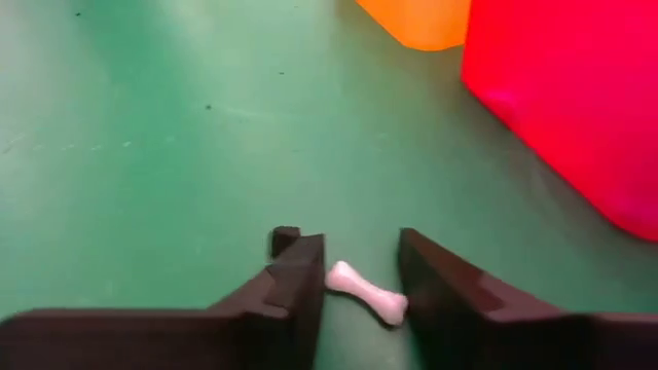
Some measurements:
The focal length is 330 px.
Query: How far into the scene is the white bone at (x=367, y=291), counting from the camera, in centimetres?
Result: Somewhere near 9 cm.
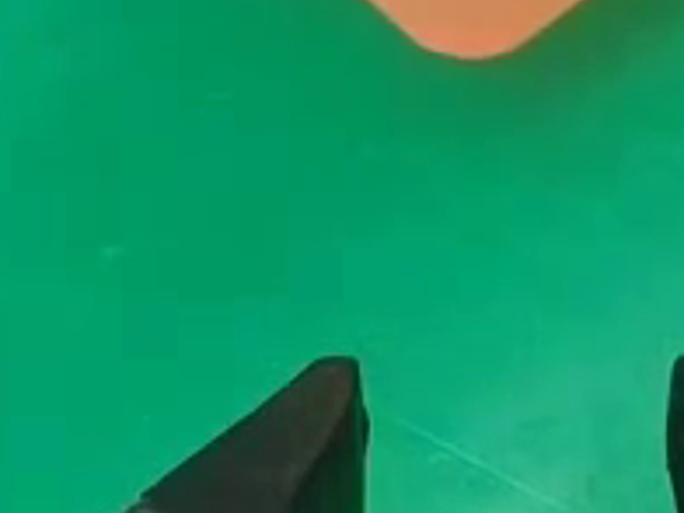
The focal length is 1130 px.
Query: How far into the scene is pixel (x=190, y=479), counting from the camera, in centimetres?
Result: Somewhere near 8 cm.
